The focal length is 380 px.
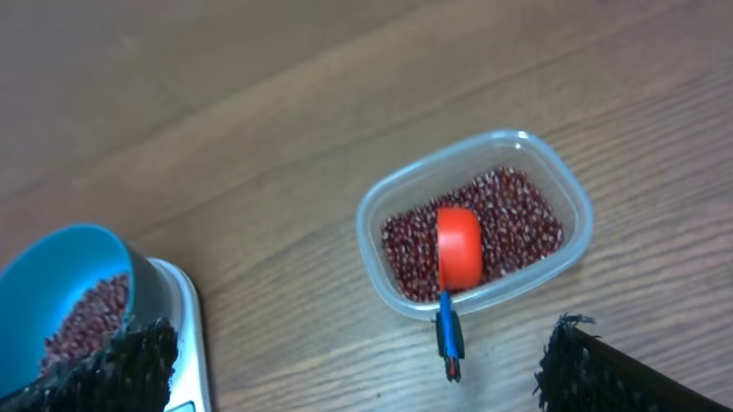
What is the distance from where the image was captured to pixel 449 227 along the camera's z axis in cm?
27.3

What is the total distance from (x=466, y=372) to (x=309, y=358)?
5.23 inches

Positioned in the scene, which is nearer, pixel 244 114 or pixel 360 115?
pixel 360 115

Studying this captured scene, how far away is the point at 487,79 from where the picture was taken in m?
0.417

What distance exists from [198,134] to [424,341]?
38.8cm

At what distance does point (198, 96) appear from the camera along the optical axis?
0.506 meters

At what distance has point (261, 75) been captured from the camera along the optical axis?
50.9 centimetres

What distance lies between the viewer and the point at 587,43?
40.3 centimetres

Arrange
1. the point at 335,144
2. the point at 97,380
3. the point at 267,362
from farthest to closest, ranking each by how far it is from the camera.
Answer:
the point at 335,144 → the point at 267,362 → the point at 97,380

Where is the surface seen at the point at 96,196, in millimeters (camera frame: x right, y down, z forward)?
(-360, -13, 501)

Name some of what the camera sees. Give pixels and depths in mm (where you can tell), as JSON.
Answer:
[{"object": "clear plastic tub", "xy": [379, 217]}, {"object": "orange scoop", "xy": [459, 246], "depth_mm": 267}]

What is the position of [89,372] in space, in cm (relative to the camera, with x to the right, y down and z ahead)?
(-4.9, 3.0, 6.7)

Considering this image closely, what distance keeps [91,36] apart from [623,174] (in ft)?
1.810

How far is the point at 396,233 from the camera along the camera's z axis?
324 mm

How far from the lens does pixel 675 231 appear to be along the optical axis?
0.990ft

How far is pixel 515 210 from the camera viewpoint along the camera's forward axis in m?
0.311

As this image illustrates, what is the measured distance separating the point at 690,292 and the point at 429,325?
0.195 meters

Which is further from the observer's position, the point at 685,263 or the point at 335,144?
the point at 335,144
